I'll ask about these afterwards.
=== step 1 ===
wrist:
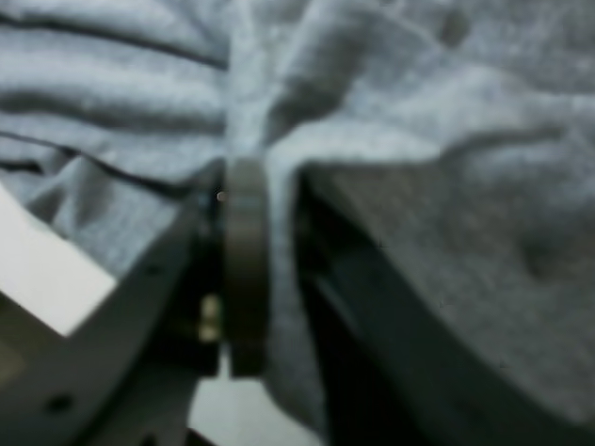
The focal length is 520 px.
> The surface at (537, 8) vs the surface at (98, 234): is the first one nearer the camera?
yes
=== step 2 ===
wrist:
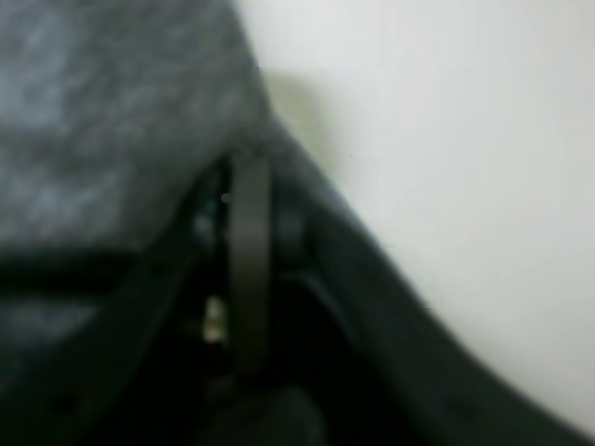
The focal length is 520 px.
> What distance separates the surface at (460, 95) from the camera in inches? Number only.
5.0
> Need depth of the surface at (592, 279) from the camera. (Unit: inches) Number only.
4.8
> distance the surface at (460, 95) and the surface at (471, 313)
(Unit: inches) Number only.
2.1
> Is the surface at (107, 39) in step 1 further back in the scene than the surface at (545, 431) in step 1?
yes
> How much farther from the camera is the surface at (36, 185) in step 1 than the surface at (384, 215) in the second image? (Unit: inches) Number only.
5.3
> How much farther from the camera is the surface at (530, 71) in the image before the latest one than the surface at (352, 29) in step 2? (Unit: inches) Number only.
1.7
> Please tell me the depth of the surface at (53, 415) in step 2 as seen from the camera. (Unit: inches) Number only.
2.1
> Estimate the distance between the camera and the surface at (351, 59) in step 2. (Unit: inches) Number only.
5.2
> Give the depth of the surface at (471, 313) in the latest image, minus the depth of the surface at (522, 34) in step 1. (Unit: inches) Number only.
-2.0
